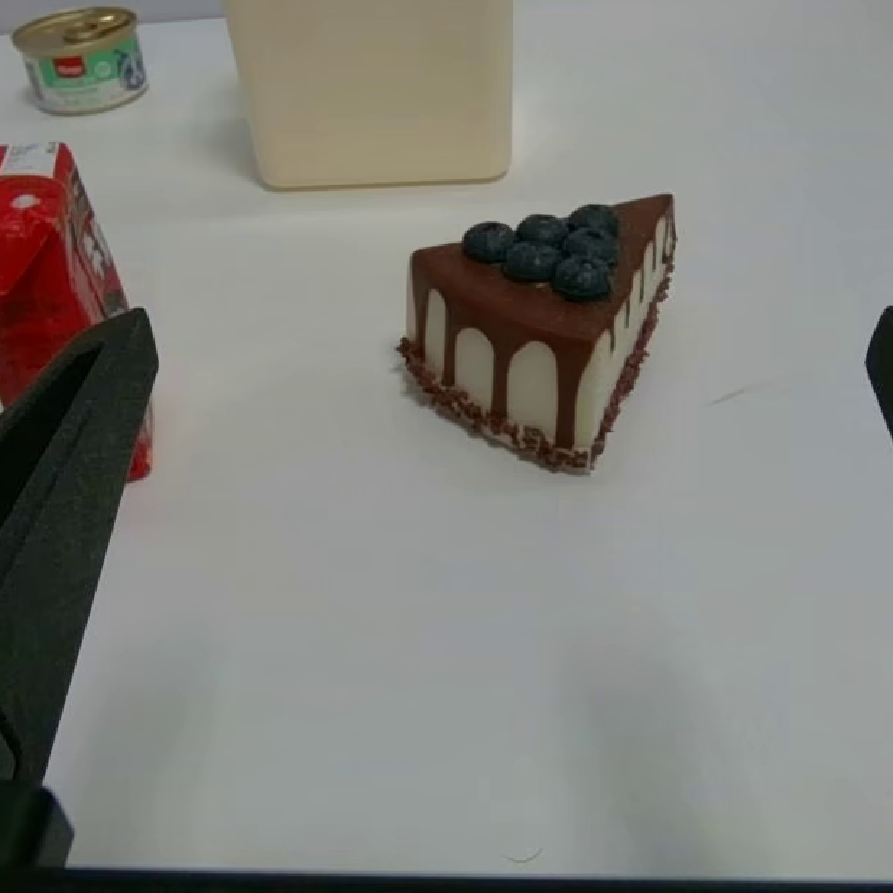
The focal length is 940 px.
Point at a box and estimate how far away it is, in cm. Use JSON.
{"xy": [364, 18], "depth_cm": 36.9}
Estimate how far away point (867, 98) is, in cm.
46.3
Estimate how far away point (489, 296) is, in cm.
25.8
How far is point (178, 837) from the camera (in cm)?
19.5
